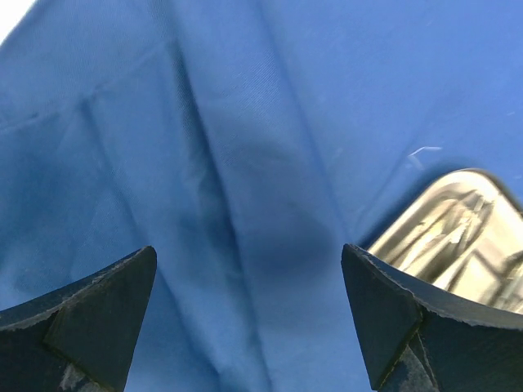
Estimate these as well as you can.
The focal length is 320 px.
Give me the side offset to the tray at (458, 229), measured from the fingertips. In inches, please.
right: 5.3
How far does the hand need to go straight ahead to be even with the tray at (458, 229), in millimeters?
42
